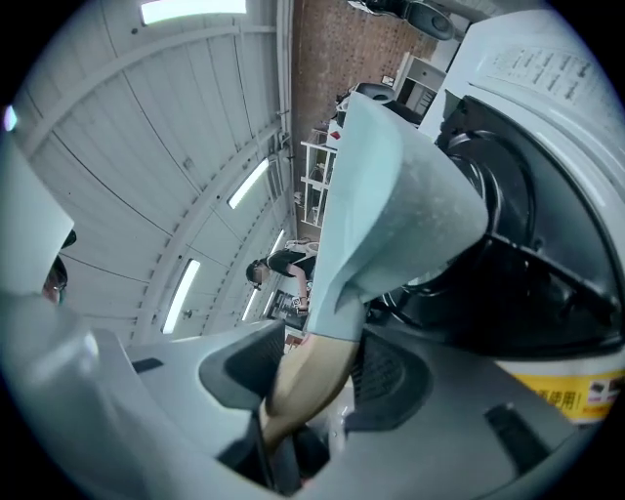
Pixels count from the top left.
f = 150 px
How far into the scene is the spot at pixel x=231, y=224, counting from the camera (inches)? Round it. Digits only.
116
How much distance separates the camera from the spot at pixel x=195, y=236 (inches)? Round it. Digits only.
81
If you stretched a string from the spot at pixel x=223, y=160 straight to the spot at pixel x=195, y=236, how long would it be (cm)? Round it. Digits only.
135
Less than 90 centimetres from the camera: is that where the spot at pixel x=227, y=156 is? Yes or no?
no
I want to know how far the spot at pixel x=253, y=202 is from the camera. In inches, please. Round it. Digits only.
136
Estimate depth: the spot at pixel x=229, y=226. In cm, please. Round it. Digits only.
287
